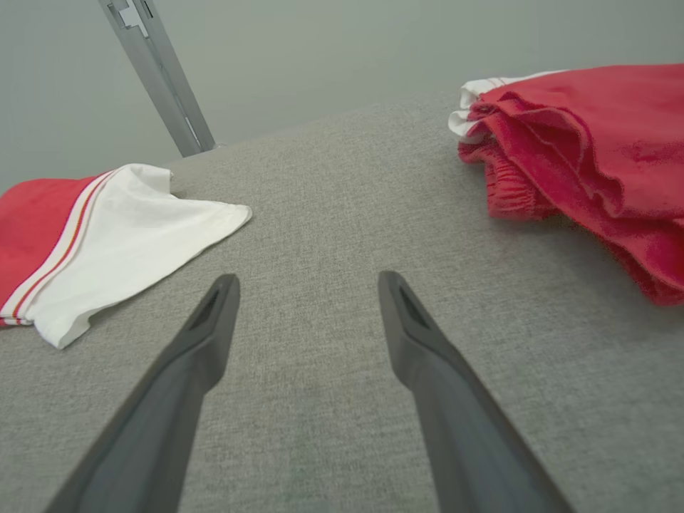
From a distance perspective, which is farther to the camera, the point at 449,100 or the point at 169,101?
the point at 169,101

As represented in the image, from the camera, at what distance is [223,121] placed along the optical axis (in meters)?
0.64

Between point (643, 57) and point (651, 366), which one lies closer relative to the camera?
point (651, 366)

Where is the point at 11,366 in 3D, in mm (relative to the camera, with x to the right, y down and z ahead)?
(-181, 61, 167)

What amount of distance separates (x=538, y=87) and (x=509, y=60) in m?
0.59

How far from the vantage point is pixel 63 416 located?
0.472 ft

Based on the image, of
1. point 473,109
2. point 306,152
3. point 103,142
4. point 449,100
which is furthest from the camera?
point 103,142

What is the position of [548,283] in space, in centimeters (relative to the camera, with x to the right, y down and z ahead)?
(8.7, 1.2, 16.1)

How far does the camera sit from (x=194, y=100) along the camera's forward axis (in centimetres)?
60.8

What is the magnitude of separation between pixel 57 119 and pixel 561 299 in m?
0.78

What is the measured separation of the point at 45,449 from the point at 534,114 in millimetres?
251

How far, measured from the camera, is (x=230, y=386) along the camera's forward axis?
0.14 meters

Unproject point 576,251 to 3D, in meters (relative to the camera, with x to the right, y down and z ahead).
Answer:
(0.105, -0.002, 0.171)

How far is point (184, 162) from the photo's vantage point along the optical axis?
1.104 ft

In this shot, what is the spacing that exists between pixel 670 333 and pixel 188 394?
168 mm

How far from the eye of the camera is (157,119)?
60.5 cm

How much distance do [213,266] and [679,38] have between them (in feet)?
3.09

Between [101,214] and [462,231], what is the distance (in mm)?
230

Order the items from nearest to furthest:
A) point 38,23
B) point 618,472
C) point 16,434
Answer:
point 618,472 < point 16,434 < point 38,23

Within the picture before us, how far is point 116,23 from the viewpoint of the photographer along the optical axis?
50.0 cm

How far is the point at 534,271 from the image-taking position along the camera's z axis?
0.547 feet

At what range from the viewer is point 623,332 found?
14.2 cm
